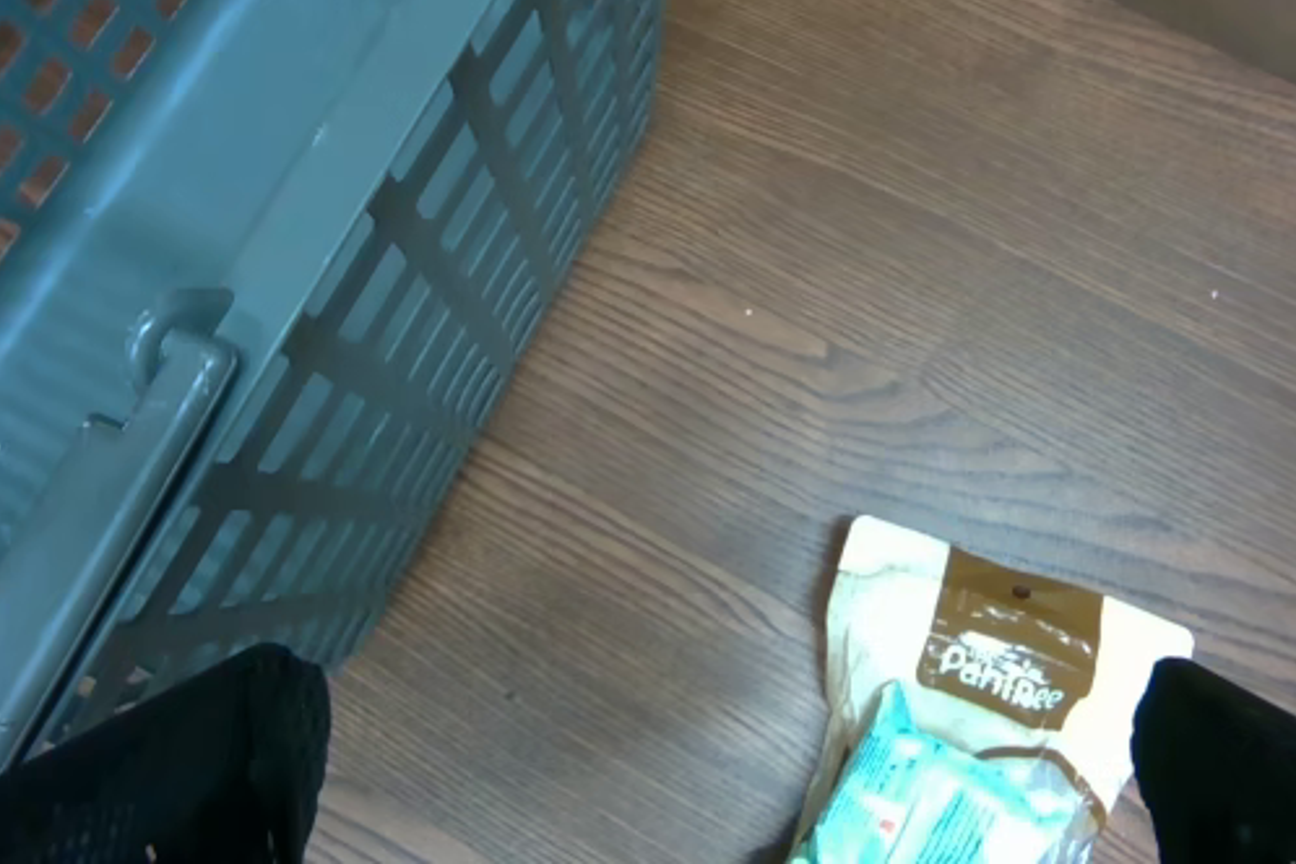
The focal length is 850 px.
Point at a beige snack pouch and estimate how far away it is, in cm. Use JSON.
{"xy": [1011, 657], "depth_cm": 35.5}
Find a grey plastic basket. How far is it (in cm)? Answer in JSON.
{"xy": [264, 136], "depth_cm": 42.7}
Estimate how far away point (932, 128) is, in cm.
44.9
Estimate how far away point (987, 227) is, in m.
0.438
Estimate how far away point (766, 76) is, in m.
0.454
